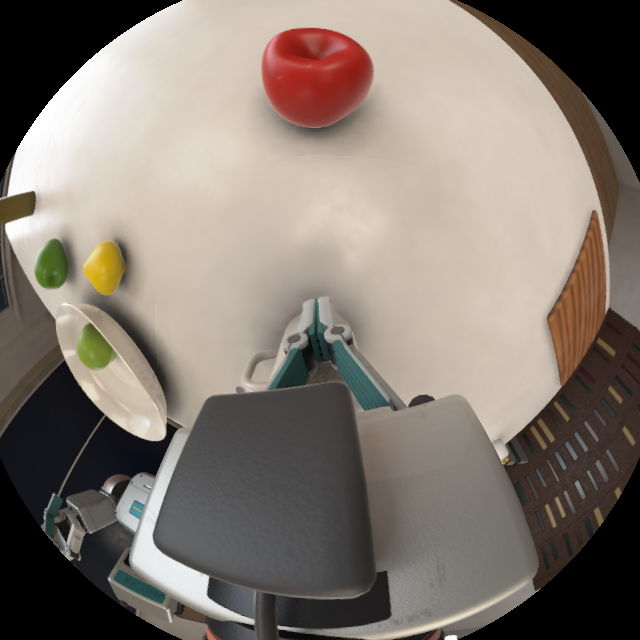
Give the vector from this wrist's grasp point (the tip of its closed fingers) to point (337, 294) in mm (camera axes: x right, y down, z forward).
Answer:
(20, -27, 58)

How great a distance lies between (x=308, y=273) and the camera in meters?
0.220

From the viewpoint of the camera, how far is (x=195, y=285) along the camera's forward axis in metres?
0.223

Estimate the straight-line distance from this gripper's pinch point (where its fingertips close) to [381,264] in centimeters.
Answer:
9.8

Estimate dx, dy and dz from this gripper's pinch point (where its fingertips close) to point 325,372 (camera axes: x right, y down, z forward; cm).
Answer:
(0.7, 6.8, 8.8)

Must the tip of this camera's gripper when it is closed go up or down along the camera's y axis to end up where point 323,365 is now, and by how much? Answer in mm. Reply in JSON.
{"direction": "down", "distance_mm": 60}

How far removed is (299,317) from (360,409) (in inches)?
4.55

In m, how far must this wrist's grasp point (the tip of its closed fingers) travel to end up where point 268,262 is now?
0.091

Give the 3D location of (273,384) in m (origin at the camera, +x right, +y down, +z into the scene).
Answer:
(-0.022, 0.031, 0.096)

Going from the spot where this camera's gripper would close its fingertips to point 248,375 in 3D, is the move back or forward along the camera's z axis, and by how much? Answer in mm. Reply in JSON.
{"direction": "forward", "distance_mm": 27}

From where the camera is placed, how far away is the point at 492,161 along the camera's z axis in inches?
5.70

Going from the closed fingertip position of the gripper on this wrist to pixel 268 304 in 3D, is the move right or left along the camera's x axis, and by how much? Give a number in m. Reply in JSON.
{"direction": "left", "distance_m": 0.059}

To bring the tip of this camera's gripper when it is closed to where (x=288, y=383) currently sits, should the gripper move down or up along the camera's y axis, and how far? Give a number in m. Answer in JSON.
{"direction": "down", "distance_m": 0.034}

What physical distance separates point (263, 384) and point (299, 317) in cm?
8.3

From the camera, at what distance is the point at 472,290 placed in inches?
8.91

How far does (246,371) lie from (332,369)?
0.109 metres

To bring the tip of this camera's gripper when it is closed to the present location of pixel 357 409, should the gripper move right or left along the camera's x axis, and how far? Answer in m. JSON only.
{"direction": "right", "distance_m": 0.035}

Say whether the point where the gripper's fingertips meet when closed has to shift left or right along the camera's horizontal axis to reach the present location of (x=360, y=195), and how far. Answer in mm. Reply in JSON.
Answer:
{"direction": "right", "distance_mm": 41}

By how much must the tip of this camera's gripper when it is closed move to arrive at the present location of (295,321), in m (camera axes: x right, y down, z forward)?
(-0.026, 0.003, 0.053)

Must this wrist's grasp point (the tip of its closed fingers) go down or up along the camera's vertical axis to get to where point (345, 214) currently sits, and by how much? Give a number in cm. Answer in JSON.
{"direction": "up", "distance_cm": 10.5}
